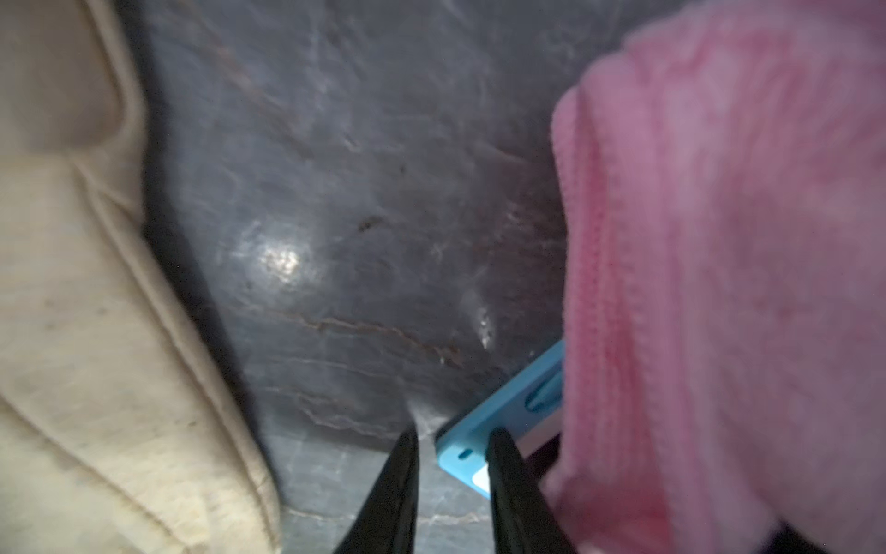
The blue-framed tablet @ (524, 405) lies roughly 2.8 centimeters from the fingertips.
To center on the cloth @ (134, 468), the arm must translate left.
